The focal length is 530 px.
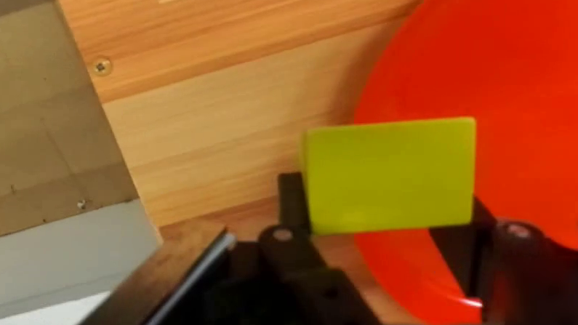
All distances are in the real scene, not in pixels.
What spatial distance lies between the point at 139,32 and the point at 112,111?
0.117ft

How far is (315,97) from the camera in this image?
0.733 ft

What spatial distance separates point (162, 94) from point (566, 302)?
16.9 centimetres

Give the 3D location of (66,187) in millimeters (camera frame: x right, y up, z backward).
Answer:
(-143, -16, -344)

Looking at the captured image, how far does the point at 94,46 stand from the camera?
211mm

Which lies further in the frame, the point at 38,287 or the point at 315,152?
the point at 38,287

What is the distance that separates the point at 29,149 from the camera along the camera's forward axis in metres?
0.329

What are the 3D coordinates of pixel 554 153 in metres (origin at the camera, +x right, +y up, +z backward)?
(0.116, 0.004, -0.234)

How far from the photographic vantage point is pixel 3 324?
0.264 m

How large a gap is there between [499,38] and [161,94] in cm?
13.9

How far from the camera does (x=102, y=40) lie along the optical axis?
0.210 metres

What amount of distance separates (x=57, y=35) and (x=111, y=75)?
0.103 meters

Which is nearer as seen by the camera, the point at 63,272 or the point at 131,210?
the point at 63,272

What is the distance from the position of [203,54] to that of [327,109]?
0.056 meters

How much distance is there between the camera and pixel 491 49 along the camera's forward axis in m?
0.215

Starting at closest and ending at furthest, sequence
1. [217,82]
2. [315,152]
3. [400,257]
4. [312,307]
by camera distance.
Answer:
[312,307] → [315,152] → [217,82] → [400,257]

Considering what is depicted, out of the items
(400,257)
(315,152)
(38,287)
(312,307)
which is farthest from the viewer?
(38,287)

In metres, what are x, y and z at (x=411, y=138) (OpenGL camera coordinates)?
(0.031, 0.006, -0.136)

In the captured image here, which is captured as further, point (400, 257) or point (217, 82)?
point (400, 257)

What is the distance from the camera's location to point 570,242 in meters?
0.249

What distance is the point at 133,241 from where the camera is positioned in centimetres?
29.9

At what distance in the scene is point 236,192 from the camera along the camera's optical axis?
239 mm

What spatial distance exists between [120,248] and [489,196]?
0.193 meters
